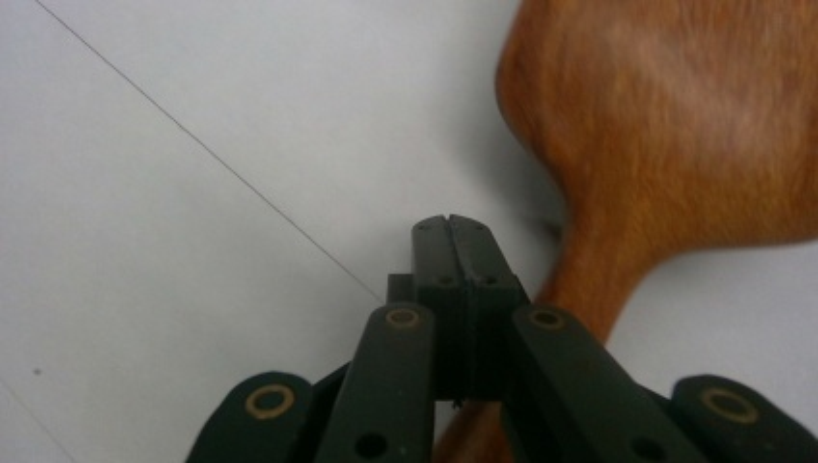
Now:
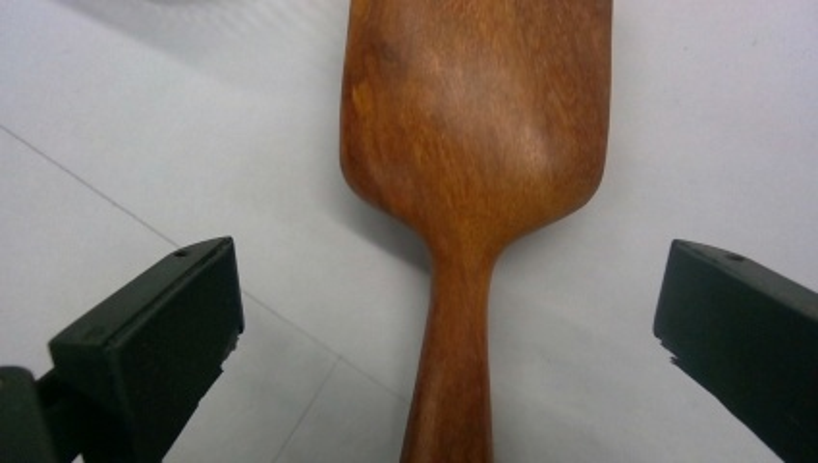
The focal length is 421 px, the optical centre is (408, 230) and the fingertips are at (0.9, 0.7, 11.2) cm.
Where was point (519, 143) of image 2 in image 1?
[773, 123]
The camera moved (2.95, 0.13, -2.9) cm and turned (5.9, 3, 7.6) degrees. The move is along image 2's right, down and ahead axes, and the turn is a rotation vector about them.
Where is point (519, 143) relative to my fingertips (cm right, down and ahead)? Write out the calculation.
Same point in image 1: (773, 123)
Lens distortion: small
Without the rotation = (773, 123) rotated by (-5.9, -3, -7.6) degrees = (715, 129)
Parallax in x = 715 - 519 = 196 px
Pixels from centre = 715 - 408 = 307 px
Depth = (focal length * move right - pixels from centre * move ahead) / parallax = (421 * 2.95 - 307 * (-2.9)) / 196 = (1241.95 - (-890.3)) / 196 = 2132.25 / 196 = 10.9 cm
Right of the camera = (x - centre x) * depth / focal length = (519 - 408) * 10.9 / 421 = 2.9 cm
Down from the camera = (y - centre y) * depth / focal length = (143 - 230) * 10.9 / 421 = -2.3 cm
From the fingertips = (right, down, depth) - fingertips = (2.9, -2.3, 10.9) - (0.9, 0.7, 11.2) = (2.0, -3.0, -0.3) cm
Is that point where the fingertips would close? no
